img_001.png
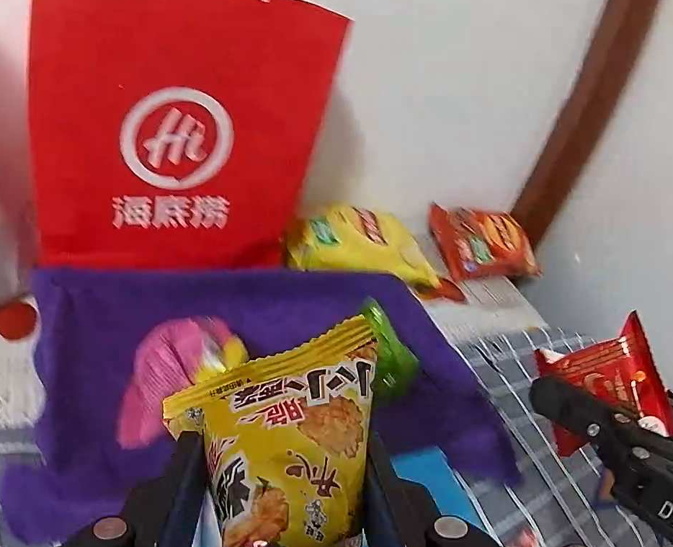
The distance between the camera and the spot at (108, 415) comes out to 10.4 inches.
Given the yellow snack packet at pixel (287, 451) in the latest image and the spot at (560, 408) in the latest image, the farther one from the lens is the spot at (560, 408) in the latest image.
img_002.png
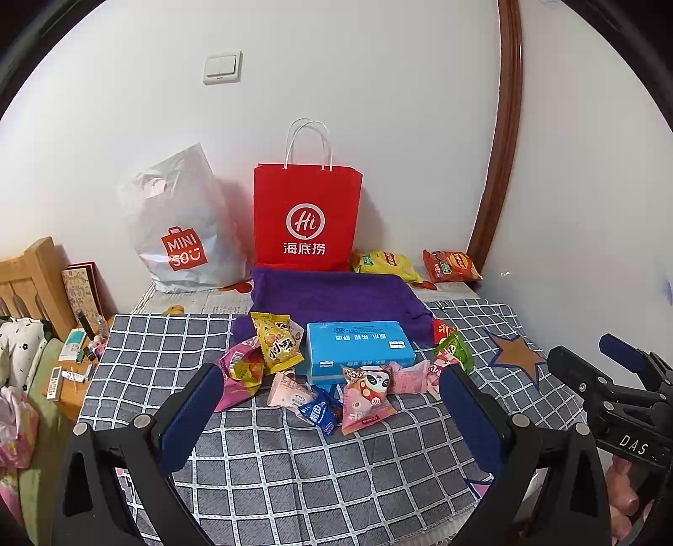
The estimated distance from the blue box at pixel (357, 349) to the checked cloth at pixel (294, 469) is 7.5 inches.
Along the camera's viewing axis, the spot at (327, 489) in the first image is 3.3 inches out.
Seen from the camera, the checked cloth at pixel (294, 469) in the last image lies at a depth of 9.6 inches.
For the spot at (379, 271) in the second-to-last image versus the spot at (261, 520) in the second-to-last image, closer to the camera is the spot at (261, 520) in the second-to-last image.
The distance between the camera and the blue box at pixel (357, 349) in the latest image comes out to 14.3 inches.
